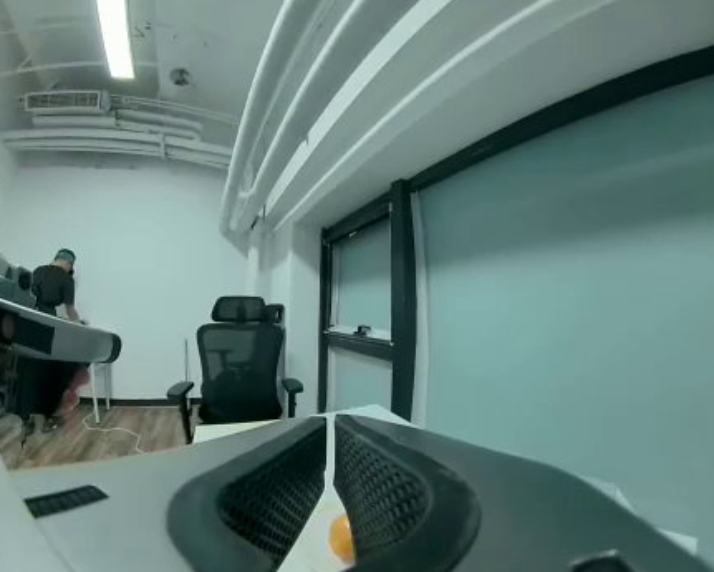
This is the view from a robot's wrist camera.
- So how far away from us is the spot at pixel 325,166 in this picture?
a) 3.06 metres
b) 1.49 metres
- b
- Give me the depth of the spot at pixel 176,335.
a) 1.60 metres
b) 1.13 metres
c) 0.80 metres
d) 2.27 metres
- d
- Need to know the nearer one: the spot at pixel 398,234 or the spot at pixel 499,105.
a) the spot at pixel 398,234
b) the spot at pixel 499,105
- b
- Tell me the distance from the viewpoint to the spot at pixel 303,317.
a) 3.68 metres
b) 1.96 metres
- b
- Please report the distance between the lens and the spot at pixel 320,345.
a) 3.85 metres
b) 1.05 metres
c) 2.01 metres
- c
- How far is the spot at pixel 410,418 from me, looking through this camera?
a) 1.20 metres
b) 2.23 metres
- a
